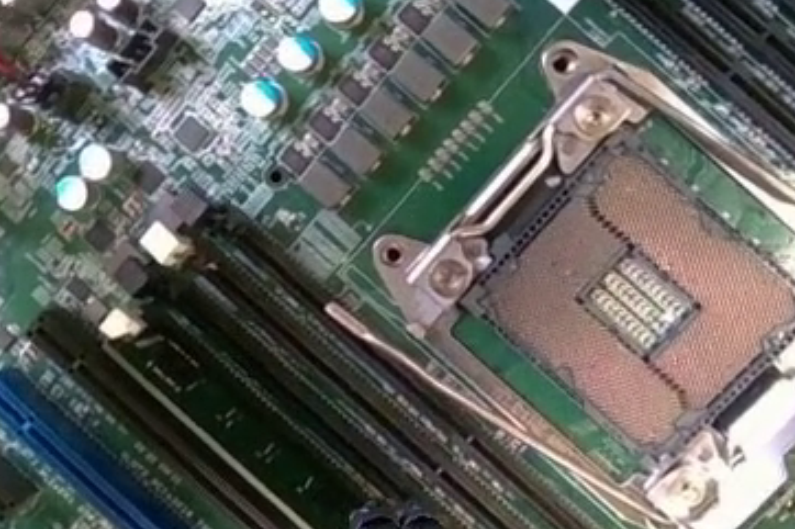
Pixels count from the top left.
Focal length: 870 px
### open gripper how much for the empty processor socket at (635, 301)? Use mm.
62 mm

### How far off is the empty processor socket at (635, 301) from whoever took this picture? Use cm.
19.0 cm

